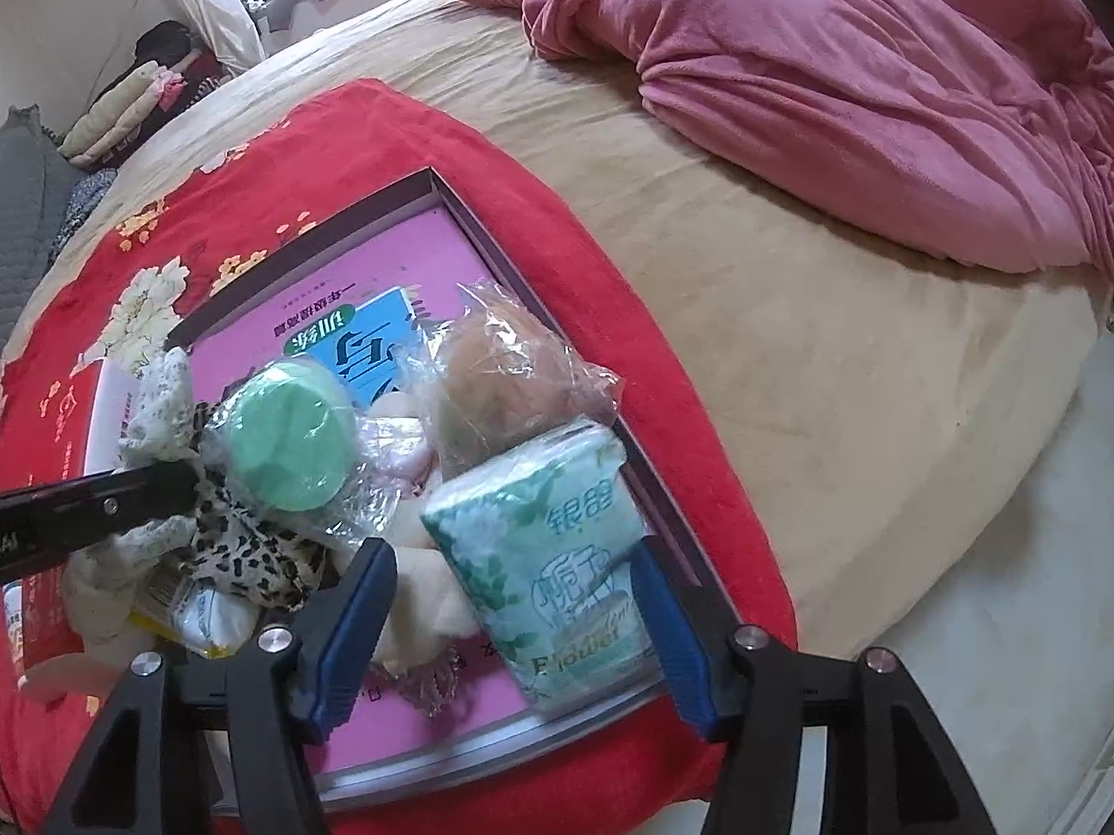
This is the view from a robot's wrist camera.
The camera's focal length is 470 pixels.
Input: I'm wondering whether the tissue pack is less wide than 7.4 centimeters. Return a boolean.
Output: True
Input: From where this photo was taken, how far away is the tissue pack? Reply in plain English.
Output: From where the picture was taken, the tissue pack is about 11.0 centimeters away.
